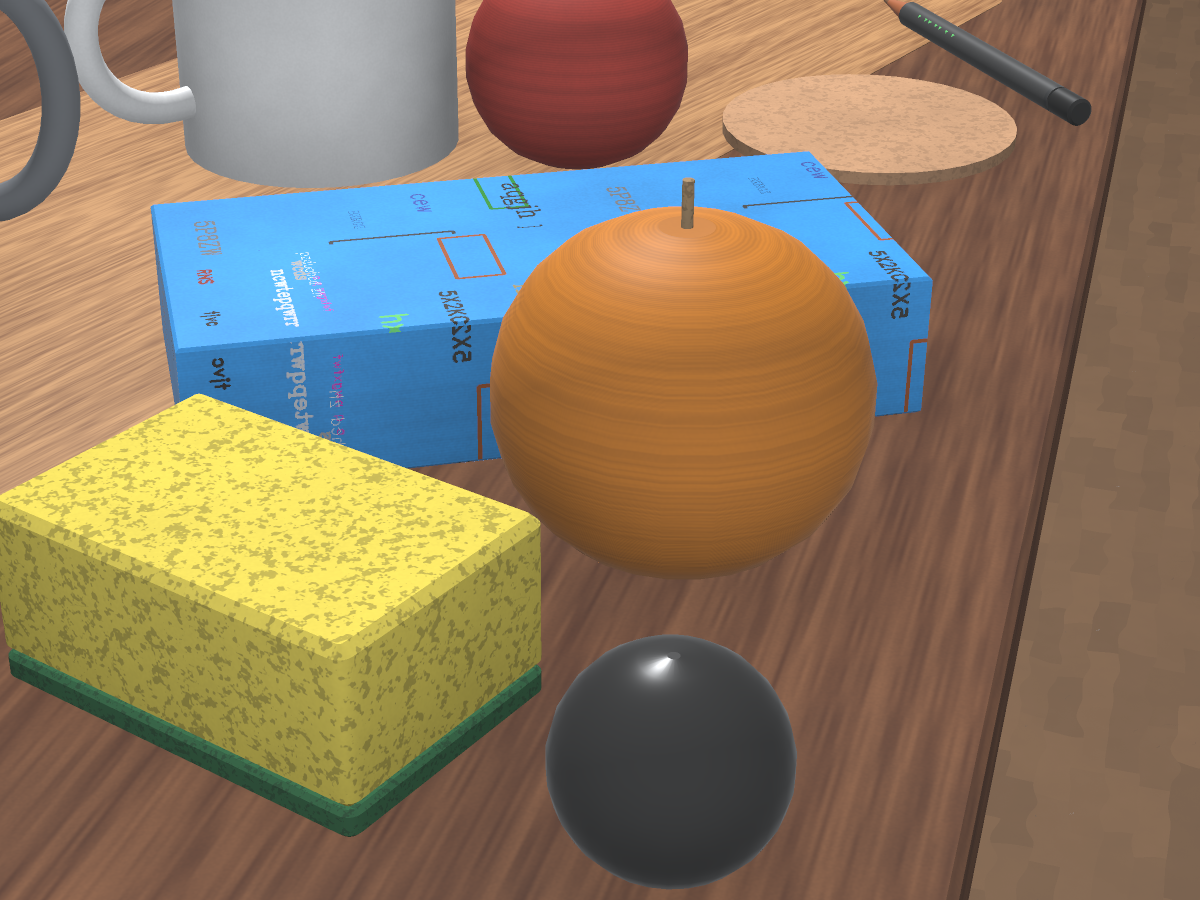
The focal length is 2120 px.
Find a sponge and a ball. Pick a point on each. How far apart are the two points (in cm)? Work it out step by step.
Sponge: at (273, 606), depth ≈ 36.7 cm
Ball: at (671, 761), depth ≈ 33.9 cm
Gap across the image ≈ 7.2 cm
Depth gap = 36.7 - 33.9 = 2.8 cm
Distance = sqrt(gap across the image^2 + depth gap^2) = sqrt(7.2^2 + 2.8^2) = 7.7 cm
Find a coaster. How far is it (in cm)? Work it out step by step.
Location: (873, 127)
Opposite edges: (723, 122), (1015, 136)
Span in pixels = sqrt((1015 - 723)^2 + (136 - 122)^2) = 292 px
True span ≈ 9.5 cm
Distance from the camera = focal length * true span / span in pixels = 2120 * 9.5 / 292 = 69.0 cm
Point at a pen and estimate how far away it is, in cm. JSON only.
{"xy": [993, 62], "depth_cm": 74.3}
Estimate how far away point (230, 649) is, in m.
0.372
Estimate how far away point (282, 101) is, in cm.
63.9
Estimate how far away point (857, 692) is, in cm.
41.6
